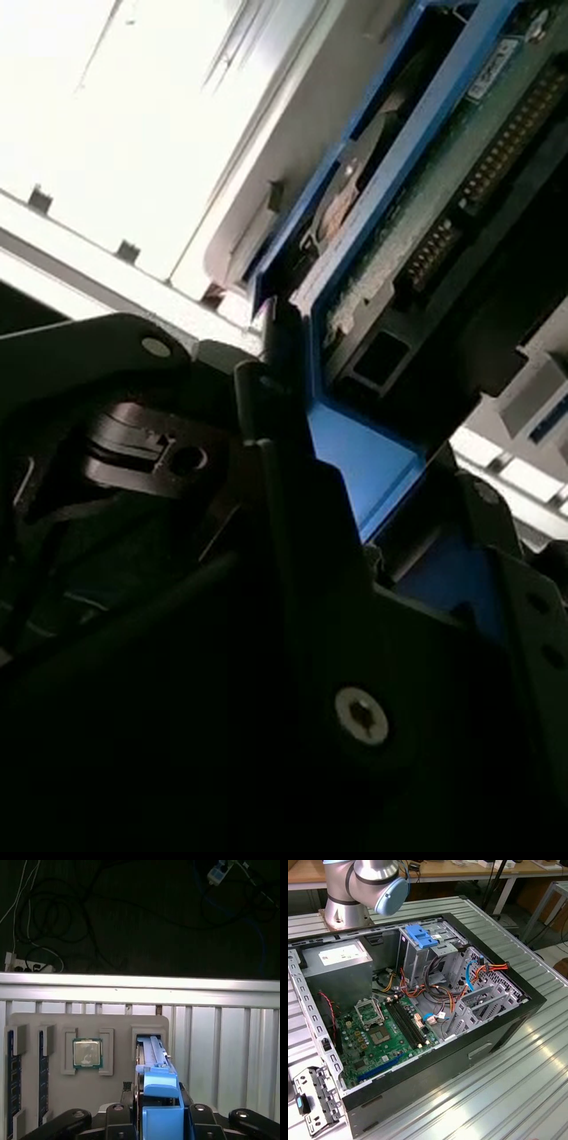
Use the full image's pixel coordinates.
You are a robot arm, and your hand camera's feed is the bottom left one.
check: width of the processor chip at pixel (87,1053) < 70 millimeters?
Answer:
yes
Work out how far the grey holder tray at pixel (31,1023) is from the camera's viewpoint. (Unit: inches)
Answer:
11.6 inches
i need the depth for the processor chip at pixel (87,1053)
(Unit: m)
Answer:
0.285 meters
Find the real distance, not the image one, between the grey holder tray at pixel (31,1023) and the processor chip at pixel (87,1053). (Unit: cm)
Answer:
8.4 centimeters
